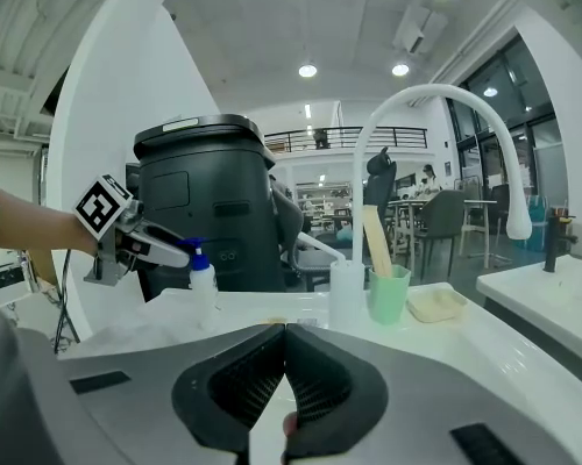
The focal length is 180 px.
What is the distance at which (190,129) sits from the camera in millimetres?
492

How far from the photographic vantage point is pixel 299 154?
5.64 metres

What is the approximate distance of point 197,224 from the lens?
1.858 feet

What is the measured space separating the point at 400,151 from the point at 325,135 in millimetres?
2560

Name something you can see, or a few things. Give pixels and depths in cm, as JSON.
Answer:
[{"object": "green cup", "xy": [387, 293], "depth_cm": 25.3}, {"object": "white cup", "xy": [346, 295], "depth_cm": 26.0}, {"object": "bottle", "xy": [200, 278], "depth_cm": 26.9}, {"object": "soap dish", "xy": [435, 305], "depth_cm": 27.0}]

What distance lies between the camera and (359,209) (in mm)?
253

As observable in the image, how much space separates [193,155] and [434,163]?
21.722 feet

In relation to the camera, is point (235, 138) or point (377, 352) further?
point (235, 138)

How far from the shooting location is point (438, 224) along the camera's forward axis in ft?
4.04

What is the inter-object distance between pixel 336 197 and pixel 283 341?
5.14 m

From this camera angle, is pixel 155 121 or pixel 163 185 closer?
pixel 163 185

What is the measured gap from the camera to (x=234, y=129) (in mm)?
550

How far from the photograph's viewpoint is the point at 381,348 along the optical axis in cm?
6.8

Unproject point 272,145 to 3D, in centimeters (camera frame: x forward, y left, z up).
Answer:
(592.1, 63.0, 310.4)

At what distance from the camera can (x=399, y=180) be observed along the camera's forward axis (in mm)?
4923

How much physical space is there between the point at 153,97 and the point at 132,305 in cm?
228.1

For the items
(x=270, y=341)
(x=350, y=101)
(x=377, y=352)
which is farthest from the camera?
(x=350, y=101)

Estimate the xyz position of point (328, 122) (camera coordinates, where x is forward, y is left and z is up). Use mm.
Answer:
(5776, -1385, 4001)
